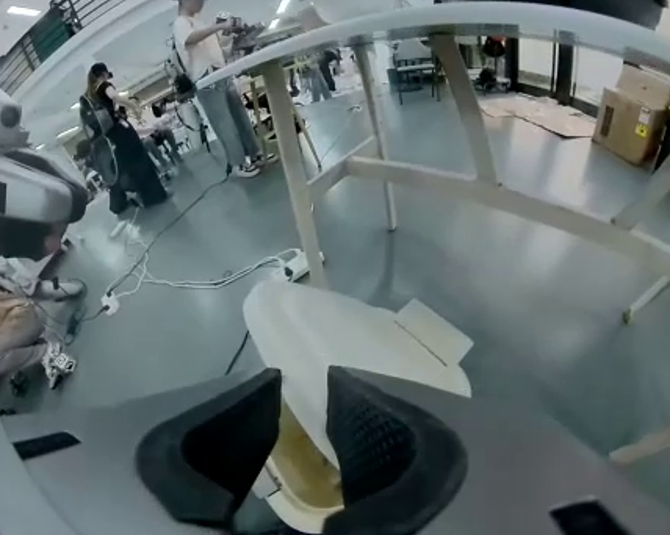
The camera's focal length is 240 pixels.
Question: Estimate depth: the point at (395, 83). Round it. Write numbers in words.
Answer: twelve feet

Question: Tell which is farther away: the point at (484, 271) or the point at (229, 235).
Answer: the point at (229, 235)

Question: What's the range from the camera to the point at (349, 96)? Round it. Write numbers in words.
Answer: twelve feet

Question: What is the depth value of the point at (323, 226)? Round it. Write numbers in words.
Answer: four feet

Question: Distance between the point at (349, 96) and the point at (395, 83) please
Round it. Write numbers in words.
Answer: three feet

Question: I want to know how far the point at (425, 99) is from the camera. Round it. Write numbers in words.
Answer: nine feet

